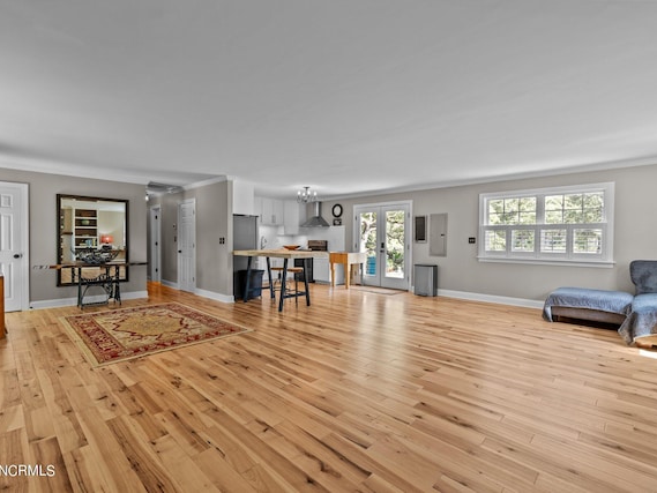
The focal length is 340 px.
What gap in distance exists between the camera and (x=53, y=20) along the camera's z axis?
1.73 m

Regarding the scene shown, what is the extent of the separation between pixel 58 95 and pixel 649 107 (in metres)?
4.93

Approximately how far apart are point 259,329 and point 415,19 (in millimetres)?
3614

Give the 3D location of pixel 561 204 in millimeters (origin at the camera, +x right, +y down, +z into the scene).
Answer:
(3832, -684, 5629)

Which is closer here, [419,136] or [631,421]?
[631,421]

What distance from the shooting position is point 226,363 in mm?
3100

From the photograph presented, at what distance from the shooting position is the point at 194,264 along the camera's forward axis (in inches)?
277

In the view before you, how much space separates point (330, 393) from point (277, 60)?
7.74 ft

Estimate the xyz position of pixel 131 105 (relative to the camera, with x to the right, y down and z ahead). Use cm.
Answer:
(-170, -121, 285)

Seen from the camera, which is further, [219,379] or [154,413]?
[219,379]

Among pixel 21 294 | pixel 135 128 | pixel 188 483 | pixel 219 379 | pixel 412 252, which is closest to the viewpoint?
pixel 188 483

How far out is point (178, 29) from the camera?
1823 mm

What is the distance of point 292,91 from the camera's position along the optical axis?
2.62 meters

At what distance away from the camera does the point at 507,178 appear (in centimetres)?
607

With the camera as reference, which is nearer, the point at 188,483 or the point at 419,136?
the point at 188,483

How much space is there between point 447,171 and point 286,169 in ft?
8.74

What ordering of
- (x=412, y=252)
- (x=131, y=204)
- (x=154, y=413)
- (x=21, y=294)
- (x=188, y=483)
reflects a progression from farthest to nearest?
(x=412, y=252) > (x=131, y=204) > (x=21, y=294) > (x=154, y=413) > (x=188, y=483)

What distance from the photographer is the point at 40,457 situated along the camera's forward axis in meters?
1.73

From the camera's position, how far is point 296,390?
257 centimetres

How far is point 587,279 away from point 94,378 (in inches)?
258

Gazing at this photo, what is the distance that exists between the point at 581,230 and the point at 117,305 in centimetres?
771

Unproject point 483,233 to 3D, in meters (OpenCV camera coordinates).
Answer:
(2.92, -0.24, 6.44)

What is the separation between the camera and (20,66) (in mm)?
2186
